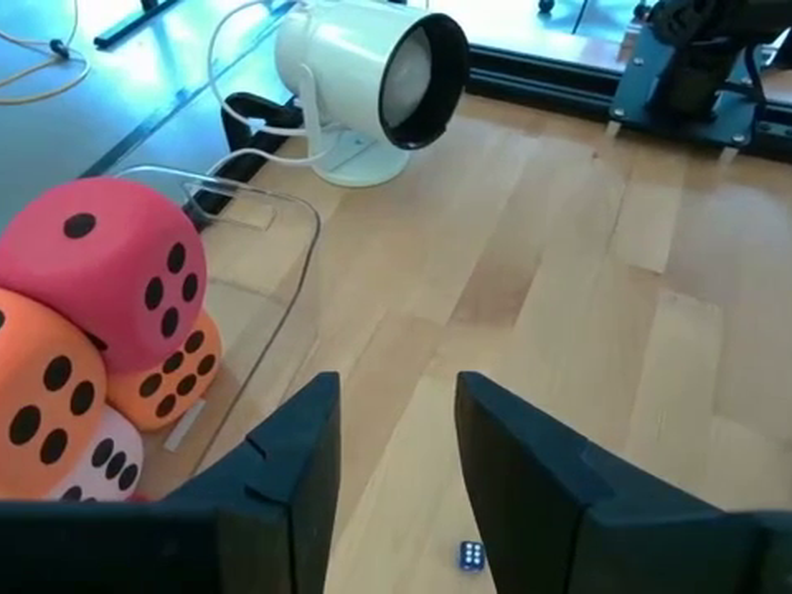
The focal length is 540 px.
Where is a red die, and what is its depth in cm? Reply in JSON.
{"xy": [98, 253], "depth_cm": 25.0}
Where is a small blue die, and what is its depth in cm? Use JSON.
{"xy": [467, 558], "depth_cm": 30.9}
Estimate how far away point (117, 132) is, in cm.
207.1
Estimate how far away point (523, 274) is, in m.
0.448
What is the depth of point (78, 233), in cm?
25.5
